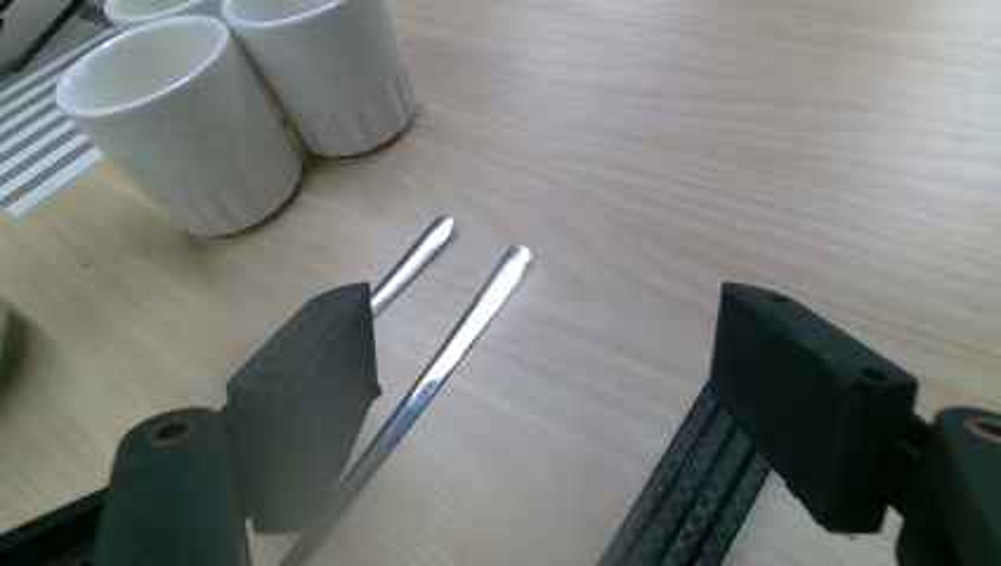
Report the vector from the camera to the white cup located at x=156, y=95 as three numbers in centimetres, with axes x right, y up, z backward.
-11.3, 6.2, -16.8
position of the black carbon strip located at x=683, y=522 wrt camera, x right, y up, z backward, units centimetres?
4.7, -6.1, -13.0
